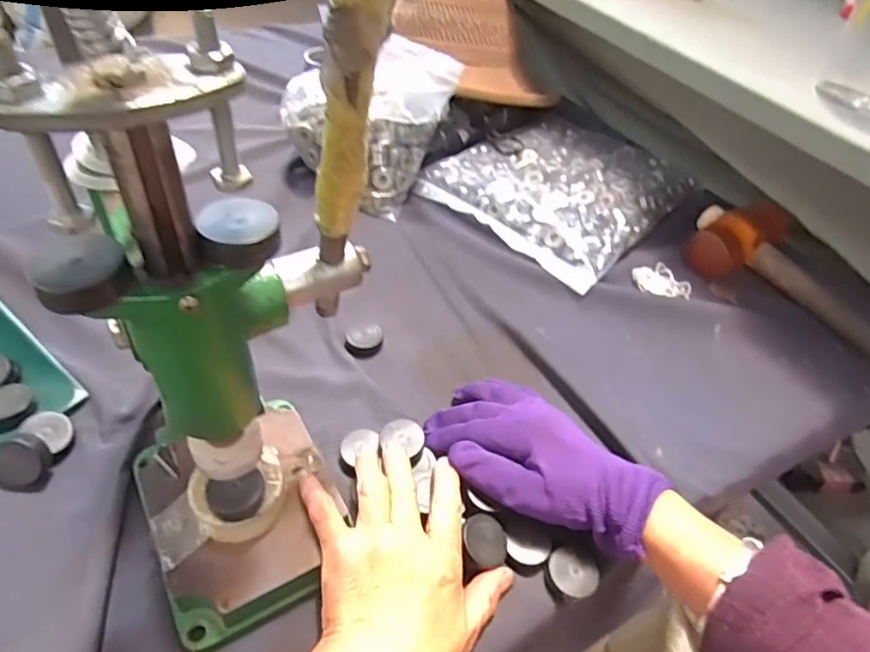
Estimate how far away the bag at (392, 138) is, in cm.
64.6
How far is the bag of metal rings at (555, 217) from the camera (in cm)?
67.9
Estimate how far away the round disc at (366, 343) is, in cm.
50.5
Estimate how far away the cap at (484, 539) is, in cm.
37.5
